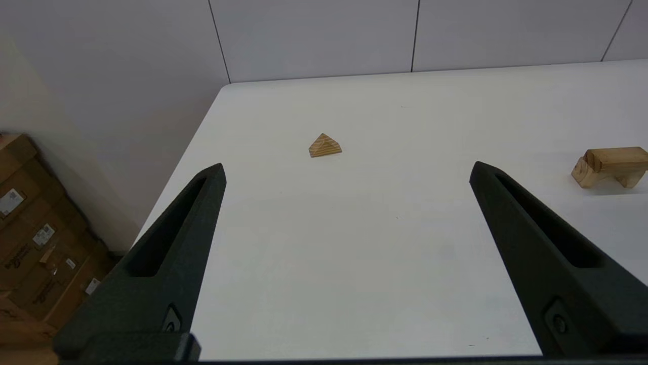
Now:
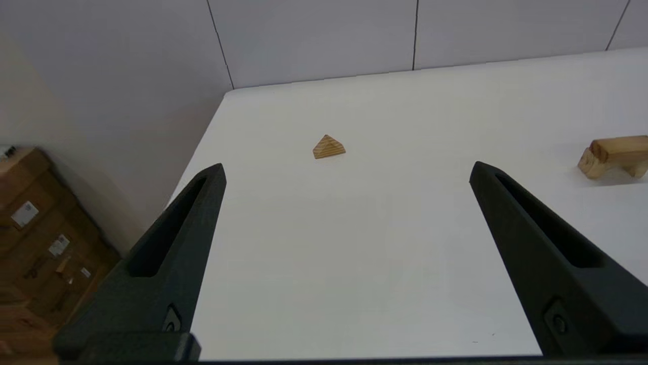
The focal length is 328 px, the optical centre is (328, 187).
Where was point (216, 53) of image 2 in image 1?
[214, 46]
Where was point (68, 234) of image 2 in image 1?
[53, 224]
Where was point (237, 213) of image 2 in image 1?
[231, 209]
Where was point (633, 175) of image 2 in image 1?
[624, 186]
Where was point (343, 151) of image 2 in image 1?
[339, 150]
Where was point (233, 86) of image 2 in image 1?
[229, 80]
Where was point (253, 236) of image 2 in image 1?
[247, 233]
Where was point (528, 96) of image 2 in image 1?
[525, 103]
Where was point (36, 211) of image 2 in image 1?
[21, 199]
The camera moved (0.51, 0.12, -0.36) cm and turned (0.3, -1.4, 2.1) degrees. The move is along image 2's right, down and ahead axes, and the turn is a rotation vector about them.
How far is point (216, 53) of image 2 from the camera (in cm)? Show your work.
Same point in image 1: (214, 46)
Lens distortion: small
With the camera's turn undone = (214, 46) rotated by (-0.3, 1.4, -2.1) degrees = (218, 53)
Shift in x = 218 - 216 = 2 px, too small to triangulate
Estimated depth ≈ 68.0 cm
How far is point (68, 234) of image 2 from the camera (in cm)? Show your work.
Same point in image 1: (53, 224)
Lens distortion: small
With the camera's turn undone = (53, 224) rotated by (-0.3, 1.4, -2.1) degrees = (68, 235)
Shift in y = 235 - 234 = 1 px, too small to triangulate
Estimated depth ≈ 101.5 cm
